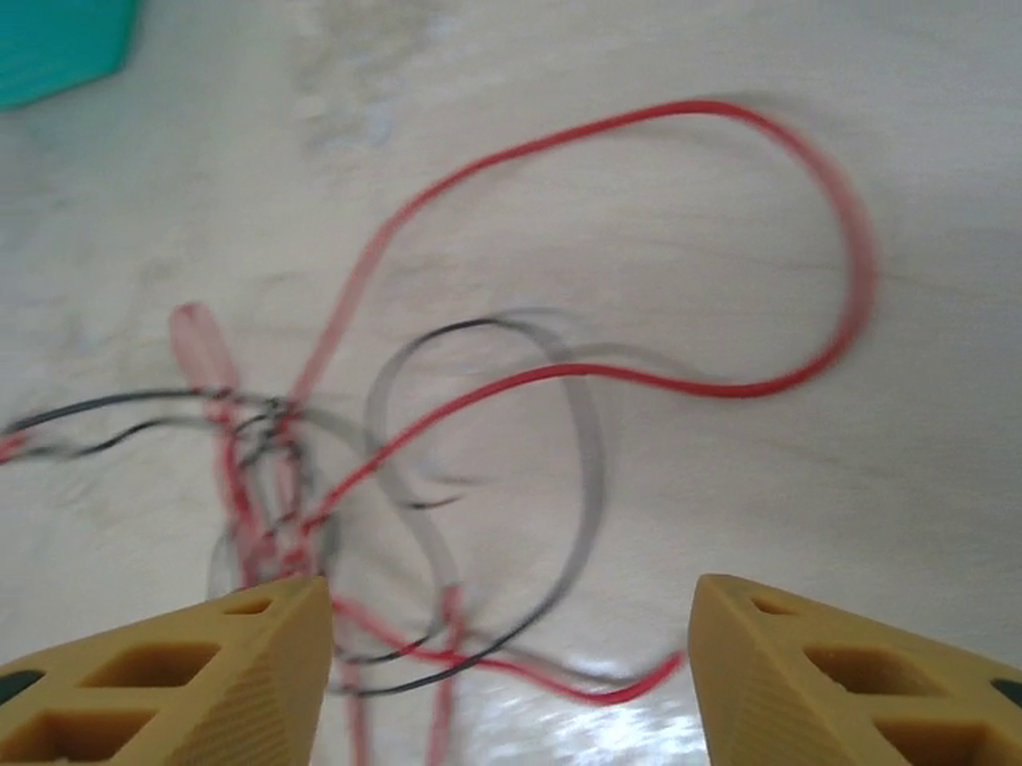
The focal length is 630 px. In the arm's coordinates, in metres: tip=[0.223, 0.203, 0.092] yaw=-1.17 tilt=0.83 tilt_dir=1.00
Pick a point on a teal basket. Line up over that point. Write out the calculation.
Teal basket: pixel (58, 43)
Where the gripper would land: (678, 563)
Offset right in the picture ~ -0.302 m
Offset up in the picture ~ 0.252 m
Picture right, in the arm's axes = (cos(yaw), sin(yaw)) = (cos(-1.17), sin(-1.17)) = (0.390, -0.921)
Picture up, in the arm's axes = (-sin(yaw), cos(yaw)) = (0.921, 0.390)
Move = offset right * picture right + offset up * picture up = -0.302 * (0.390, -0.921) + 0.252 * (0.921, 0.390) = (0.114, 0.376) m
Target = tip + move = (0.223, 0.203) + (0.114, 0.376) = (0.337, 0.579) m
Length of the move = sqrt(0.114**2 + 0.376**2) = 0.393 m
Lined up to begin with (within 0.02 m)? 0.393 >= 0.02, so no
